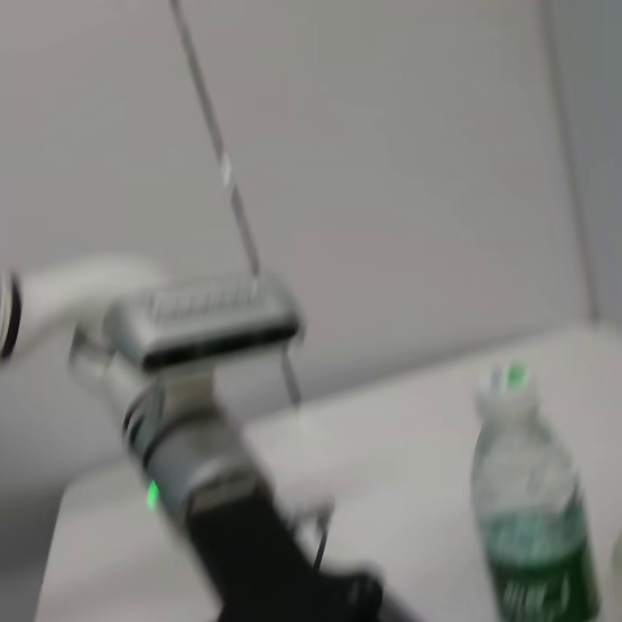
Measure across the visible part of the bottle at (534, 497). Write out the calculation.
Physical size ≈ 5.5 cm
Edge pixels: (475, 510), (579, 488)
Size in pixels = √((579 − 475)² + (510 − 488)²) = 106 px
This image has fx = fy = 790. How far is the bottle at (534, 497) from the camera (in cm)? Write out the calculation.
Depth = focal length × physical size ÷ size in pixels = 790 × 5.5 ÷ 106 = 41.0 cm
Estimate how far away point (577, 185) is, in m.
0.848
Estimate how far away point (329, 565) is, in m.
0.580
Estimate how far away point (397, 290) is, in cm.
86.9
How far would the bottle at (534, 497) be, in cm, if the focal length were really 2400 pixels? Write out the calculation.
Depth = focal length × physical size ÷ size in pixels = 2400 × 5.5 ÷ 106 = 124.5 cm
